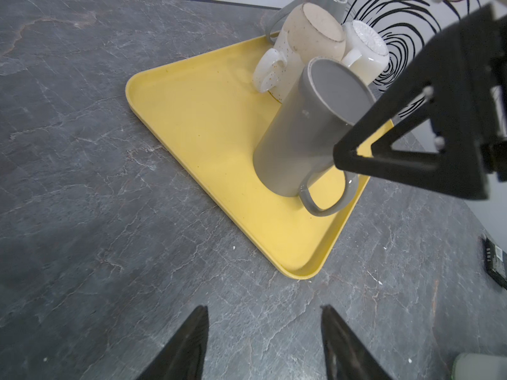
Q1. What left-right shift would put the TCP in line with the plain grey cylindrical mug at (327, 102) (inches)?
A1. From here, 2.0 in to the right.

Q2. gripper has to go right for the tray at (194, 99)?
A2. no

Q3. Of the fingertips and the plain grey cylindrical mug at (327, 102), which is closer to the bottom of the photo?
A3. The fingertips are nearer the bottom of the photo than the plain grey cylindrical mug at (327, 102).

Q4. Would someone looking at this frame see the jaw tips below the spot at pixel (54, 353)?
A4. No.

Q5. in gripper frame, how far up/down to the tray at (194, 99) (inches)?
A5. Go 2.7 in up.

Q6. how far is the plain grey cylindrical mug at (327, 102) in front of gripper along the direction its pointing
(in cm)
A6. 11.2 cm more.

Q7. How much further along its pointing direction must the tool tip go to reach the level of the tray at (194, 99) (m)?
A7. Something like 0.213 m.

